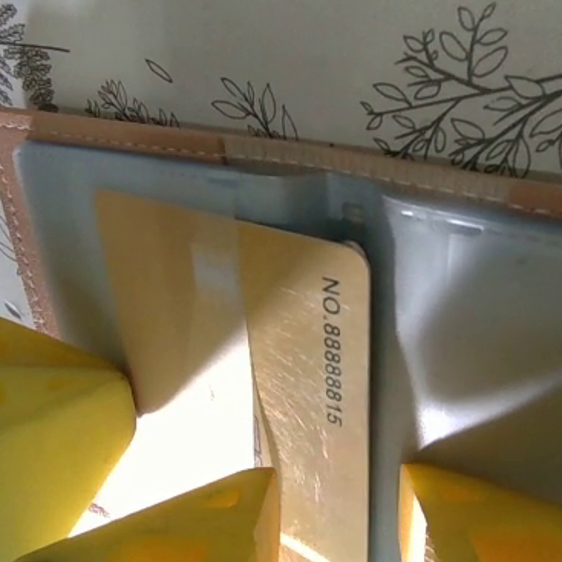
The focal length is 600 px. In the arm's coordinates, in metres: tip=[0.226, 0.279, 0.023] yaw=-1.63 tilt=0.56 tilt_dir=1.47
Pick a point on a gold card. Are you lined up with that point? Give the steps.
Gold card: at (305, 421)
Spot straight below the gripper: (352, 479)
Error right in the image ≈ -0.009 m
Error up in the image ≈ 0.009 m
Image right, in the arm's axes = (cos(yaw), sin(yaw)) = (cos(-1.63), sin(-1.63)) = (-0.059, -0.998)
Image up, in the arm's axes = (-sin(yaw), cos(yaw)) = (0.998, -0.059)
Move = error right · image right + error up · image up = -0.009 · (-0.059, -0.998) + 0.009 · (0.998, -0.059) = (0.010, 0.008) m
Target = tip + move = (0.226, 0.279) + (0.010, 0.008) = (0.236, 0.287) m
Distance to move = √(0.010² + 0.008²) = 0.013 m
Lined up (within 0.02 m)? 0.013 < 0.02, so yes
